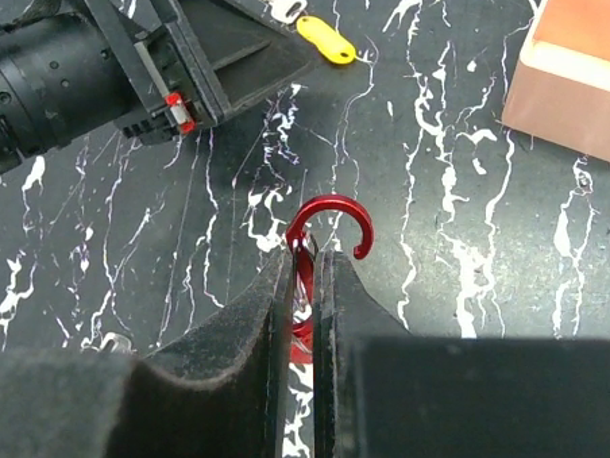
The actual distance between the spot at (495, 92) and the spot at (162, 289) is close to 0.255 m.
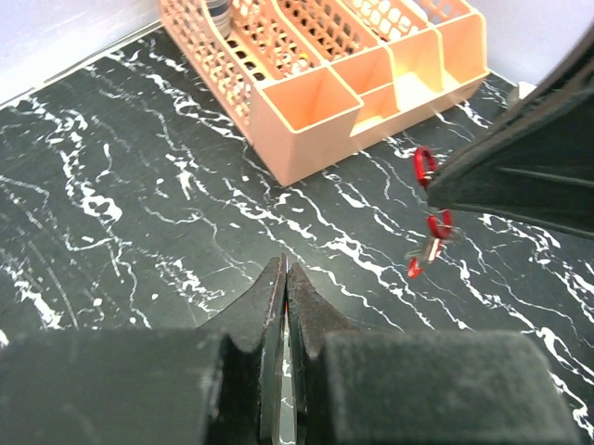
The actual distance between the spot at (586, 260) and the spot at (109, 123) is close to 0.565 m.
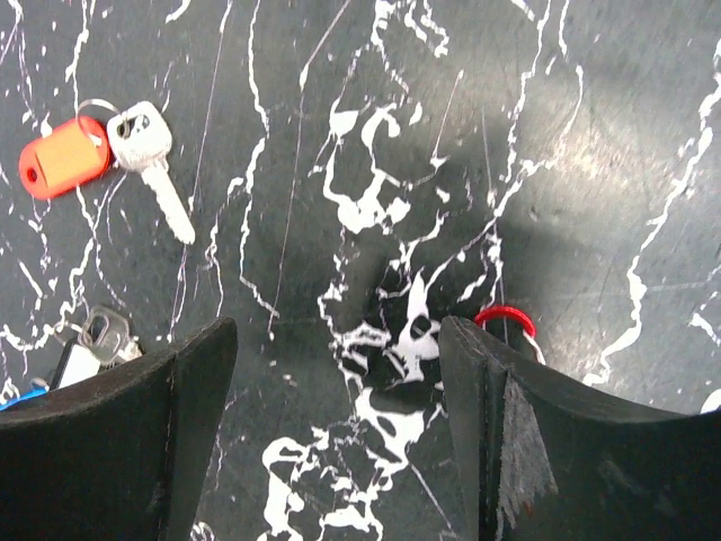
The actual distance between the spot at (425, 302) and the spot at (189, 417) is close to 0.082 m.
